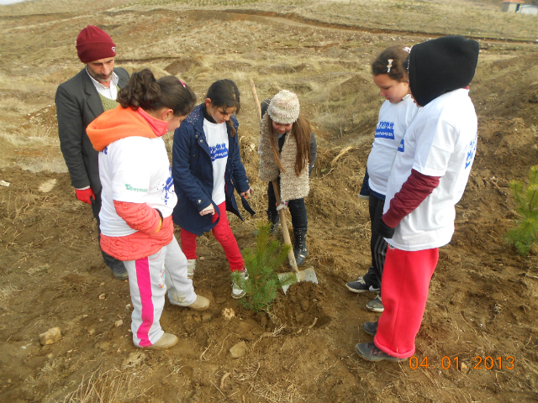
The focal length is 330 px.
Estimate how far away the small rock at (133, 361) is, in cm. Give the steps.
Endpoints: (123, 361), (145, 357)
Real size ≈ 14.5 cm
Apparent size = √((145 − 123)² + (361 − 357)²) = 22 px
Distance = focal length × real size ÷ apparent size = 330 × 14.5 ÷ 22 = 217.5 cm
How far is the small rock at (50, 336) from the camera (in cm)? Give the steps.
Endpoints: (39, 340), (61, 332)
Real size ≈ 15.6 cm
Apparent size = √((61 − 39)² + (340 − 332)²) = 23 px
Distance = focal length × real size ÷ apparent size = 330 × 15.6 ÷ 23 = 223.8 cm
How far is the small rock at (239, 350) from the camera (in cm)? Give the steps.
Endpoints: (230, 355), (246, 345)
Real size ≈ 13.0 cm
Apparent size = √((246 − 230)² + (355 − 345)²) = 19 px
Distance = focal length × real size ÷ apparent size = 330 × 13.0 ÷ 19 = 225.8 cm
